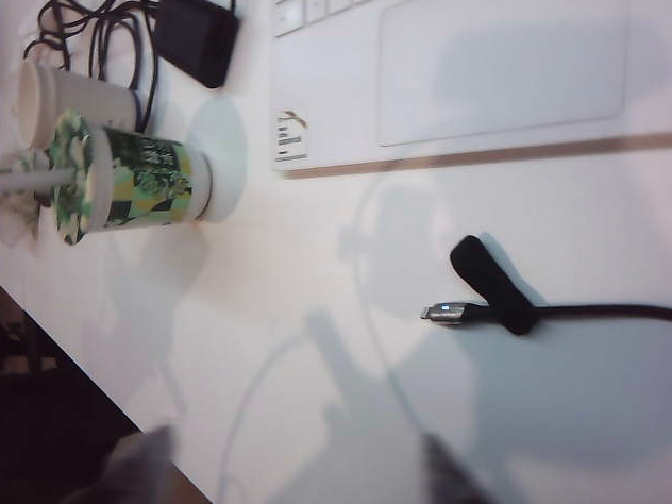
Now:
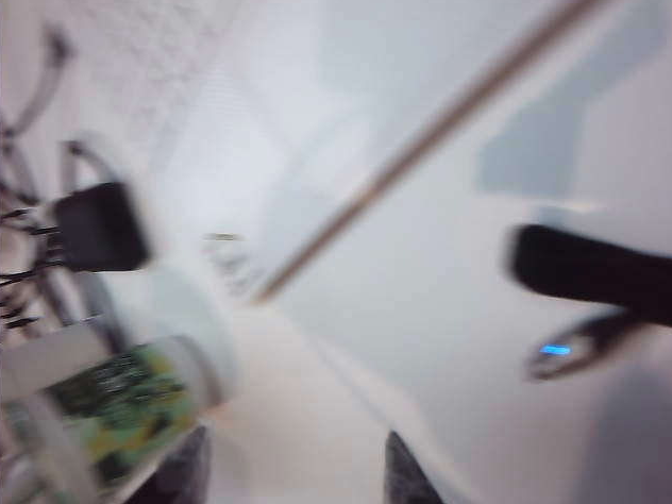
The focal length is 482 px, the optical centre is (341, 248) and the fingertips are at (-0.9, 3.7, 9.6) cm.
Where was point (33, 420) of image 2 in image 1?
[92, 144]
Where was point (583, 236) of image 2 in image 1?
[493, 258]
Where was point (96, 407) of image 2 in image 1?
[135, 165]
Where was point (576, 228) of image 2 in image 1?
[495, 252]
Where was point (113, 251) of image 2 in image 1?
[203, 64]
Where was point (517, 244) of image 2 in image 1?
[463, 242]
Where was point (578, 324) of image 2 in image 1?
[464, 302]
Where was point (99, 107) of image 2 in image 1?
out of view
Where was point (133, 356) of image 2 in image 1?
[172, 148]
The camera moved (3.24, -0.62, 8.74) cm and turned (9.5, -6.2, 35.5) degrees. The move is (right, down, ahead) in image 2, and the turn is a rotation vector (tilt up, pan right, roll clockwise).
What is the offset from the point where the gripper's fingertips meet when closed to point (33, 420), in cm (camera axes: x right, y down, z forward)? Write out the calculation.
Same point in image 1: (92, 144)
Lens distortion: small
Corrected for the turn = (92, 144) rotated by (-9.5, 6.2, -35.5) degrees = (161, 364)
Disparity in x = 161 - 33 = 128 px
Pixels from centre = 161 - 341 = -180 px
Depth = (focal length * move right - pixels from centre * move ahead) / disparity = (482 * 3.24 - (-180) * 8.74) / 128 = (1561.68 - (-1573.2)) / 128 = 3134.88 / 128 = 24.5 cm
Right of the camera = (x - centre x) * depth / focal length = (33 - 341) * 24.5 / 482 = -15.7 cm
Down from the camera = (y - centre y) * depth / focal length = (420 - 248) * 24.5 / 482 = 8.7 cm
Offset = (right, down, depth) - fingertips = (-15.7, 8.7, 24.5) - (-0.9, 3.7, 9.6) = (-14.8, 5.0, 14.9) cm
Is that point where the fingertips would close? no
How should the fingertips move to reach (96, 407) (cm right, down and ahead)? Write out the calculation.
Same point in image 1: (135, 165)
Lens distortion: small
Corrected for the turn = (135, 165) rotated by (-9.5, 6.2, -35.5) degrees = (204, 357)
Disparity in x = 204 - 96 = 108 px
Pixels from centre = 204 - 341 = -137 px
Depth = (focal length * move right - pixels from centre * move ahead) / disparity = (482 * 3.24 - (-137) * 8.74) / 108 = (1561.68 - (-1197.38)) / 108 = 2759.06 / 108 = 25.5 cm
Right of the camera = (x - centre x) * depth / focal length = (96 - 341) * 25.5 / 482 = -13.0 cm
Down from the camera = (y - centre y) * depth / focal length = (407 - 248) * 25.5 / 482 = 8.4 cm
Offset = (right, down, depth) - fingertips = (-13.0, 8.4, 25.5) - (-0.9, 3.7, 9.6) = (-12.1, 4.7, 15.9) cm
Is that point where the fingertips would close? no
